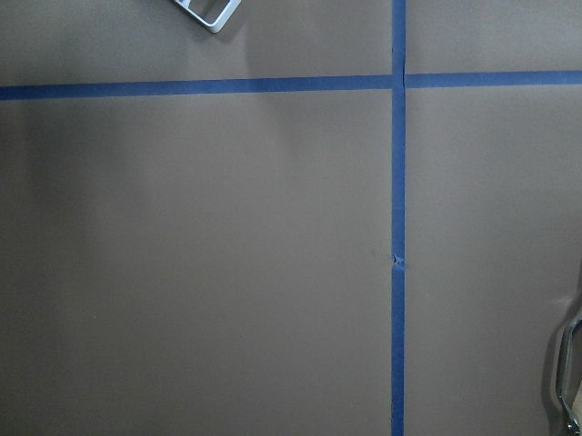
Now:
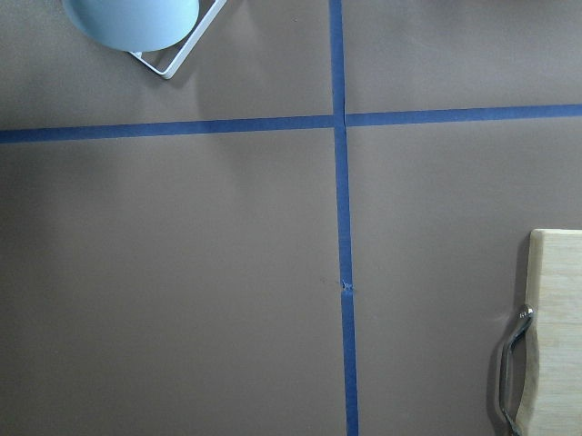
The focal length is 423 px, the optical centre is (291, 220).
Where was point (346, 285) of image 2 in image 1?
[398, 259]
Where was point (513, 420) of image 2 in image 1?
[570, 407]
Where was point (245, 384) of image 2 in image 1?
[286, 358]
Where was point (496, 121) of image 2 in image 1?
[570, 85]
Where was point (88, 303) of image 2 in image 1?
[127, 269]
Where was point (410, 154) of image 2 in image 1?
[474, 120]
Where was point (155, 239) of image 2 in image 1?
[197, 204]
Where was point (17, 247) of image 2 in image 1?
[56, 208]
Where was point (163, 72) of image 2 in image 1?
[211, 23]
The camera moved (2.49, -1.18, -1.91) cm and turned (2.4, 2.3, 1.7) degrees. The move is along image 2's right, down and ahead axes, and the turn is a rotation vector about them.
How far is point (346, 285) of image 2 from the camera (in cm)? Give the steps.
Match in image 1: (398, 259)
Lens distortion: small
Corrected for the turn = (398, 259) rotated by (-2.4, -2.3, -1.7) degrees = (382, 274)
Shift in x = 382 − 346 = 36 px
Pixels from centre = 382 − 291 = 91 px
Depth = (focal length × move right − pixels from centre × move ahead) / shift = (423 × 2.49 − 91 × (-1.91)) / 36 = (1053.27 − (-173.81)) / 36 = 1227.08 / 36 = 34.1 cm
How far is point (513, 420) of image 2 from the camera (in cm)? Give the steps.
Match in image 1: (570, 407)
Lens distortion: small
Corrected for the turn = (570, 407) rotated by (-2.4, -2.3, -1.7) degrees = (557, 415)
Shift in x = 557 − 513 = 44 px
Pixels from centre = 557 − 291 = 266 px
Depth = (focal length × move right − pixels from centre × move ahead) / shift = (423 × 2.49 − 266 × (-1.91)) / 44 = (1053.27 − (-508.06)) / 44 = 1561.33 / 44 = 35.5 cm
